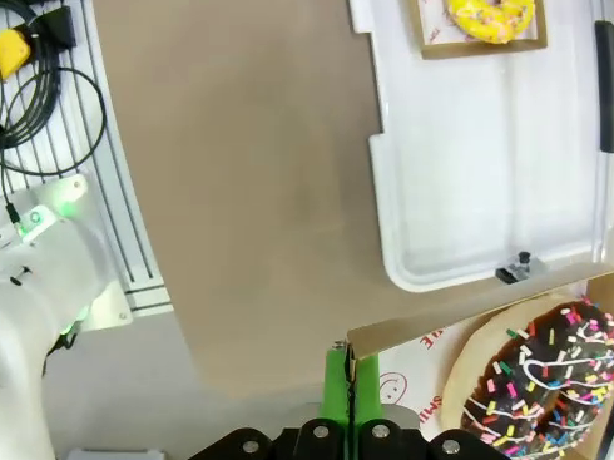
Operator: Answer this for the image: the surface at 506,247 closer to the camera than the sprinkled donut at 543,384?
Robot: No
